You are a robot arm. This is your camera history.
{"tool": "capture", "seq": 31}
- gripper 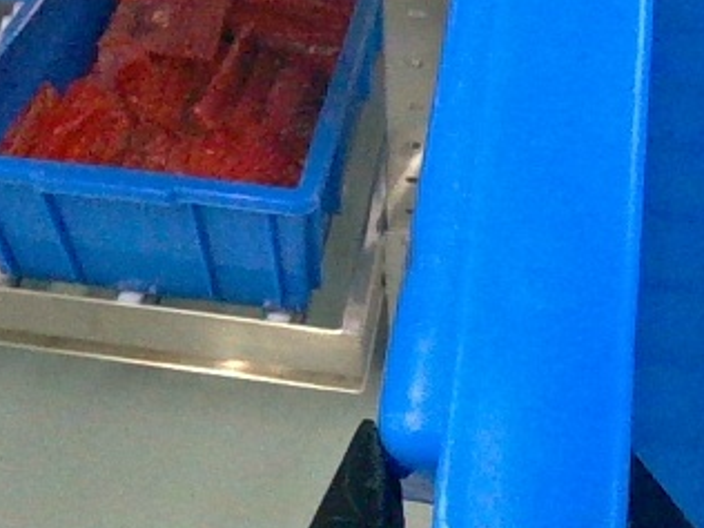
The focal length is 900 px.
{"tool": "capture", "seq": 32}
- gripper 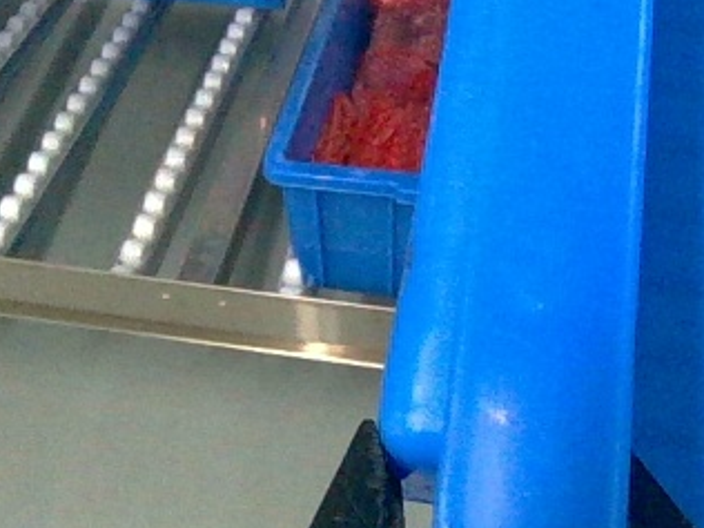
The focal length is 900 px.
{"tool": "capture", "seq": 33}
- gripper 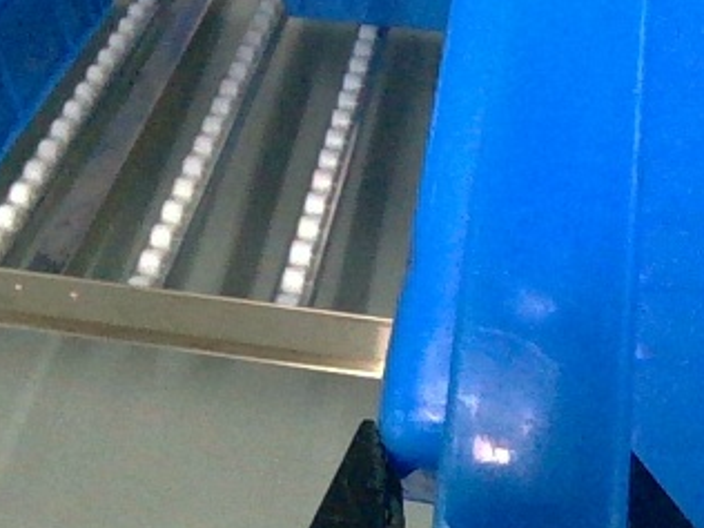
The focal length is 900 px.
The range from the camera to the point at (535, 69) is 0.08 m.
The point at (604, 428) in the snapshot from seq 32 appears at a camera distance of 0.07 m.
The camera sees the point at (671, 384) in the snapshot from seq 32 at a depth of 0.23 m.
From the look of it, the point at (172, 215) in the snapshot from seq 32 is 0.96 m from the camera.
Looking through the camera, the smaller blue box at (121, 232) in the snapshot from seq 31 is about 0.84 m away.
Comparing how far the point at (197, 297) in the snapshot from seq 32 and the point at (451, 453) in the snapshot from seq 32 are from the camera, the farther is the point at (197, 297) in the snapshot from seq 32.
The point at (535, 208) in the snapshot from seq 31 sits 0.08 m from the camera.
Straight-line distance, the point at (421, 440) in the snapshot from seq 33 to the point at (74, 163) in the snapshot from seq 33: 1.02 m.
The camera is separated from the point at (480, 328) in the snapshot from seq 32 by 0.08 m.
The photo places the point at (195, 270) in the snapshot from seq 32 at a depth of 0.93 m.
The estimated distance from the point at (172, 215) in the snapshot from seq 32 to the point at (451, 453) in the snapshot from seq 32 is 0.91 m.
